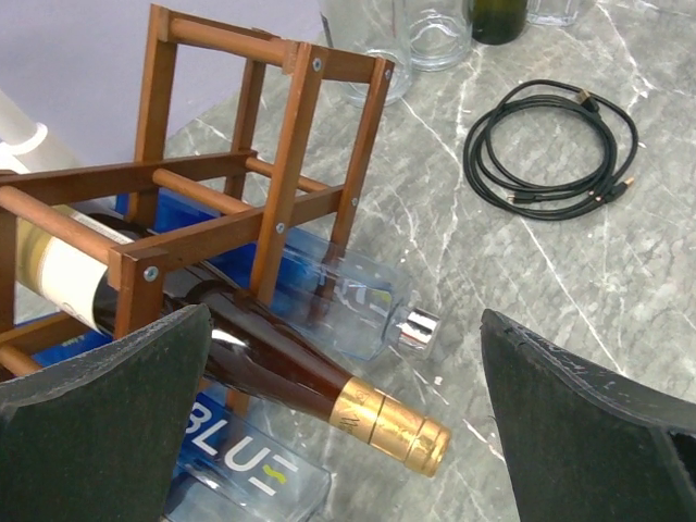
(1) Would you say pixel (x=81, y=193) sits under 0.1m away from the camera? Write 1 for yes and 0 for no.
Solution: 0
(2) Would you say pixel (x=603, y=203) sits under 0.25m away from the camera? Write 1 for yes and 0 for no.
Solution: 0
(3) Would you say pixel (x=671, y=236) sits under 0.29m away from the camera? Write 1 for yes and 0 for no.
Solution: 0
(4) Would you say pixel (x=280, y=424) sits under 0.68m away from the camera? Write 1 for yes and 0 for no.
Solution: 1
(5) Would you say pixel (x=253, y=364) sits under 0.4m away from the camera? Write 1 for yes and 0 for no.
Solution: 1
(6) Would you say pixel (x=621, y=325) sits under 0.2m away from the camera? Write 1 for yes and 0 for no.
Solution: 0
